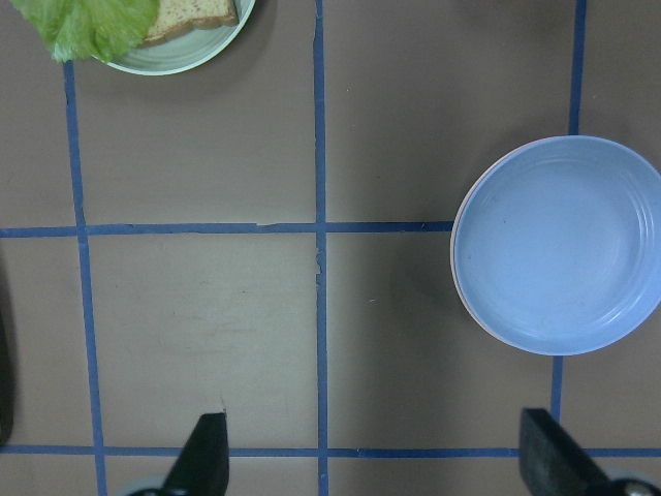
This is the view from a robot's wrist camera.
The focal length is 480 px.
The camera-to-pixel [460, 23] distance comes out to 44.7cm.
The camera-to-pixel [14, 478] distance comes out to 52.5cm.
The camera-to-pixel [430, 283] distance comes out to 48.2cm.
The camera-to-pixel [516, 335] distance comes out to 46.4cm.
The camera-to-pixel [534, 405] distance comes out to 49.5cm.
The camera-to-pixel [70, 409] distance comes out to 51.2cm.
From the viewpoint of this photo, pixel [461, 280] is 45.4cm away.
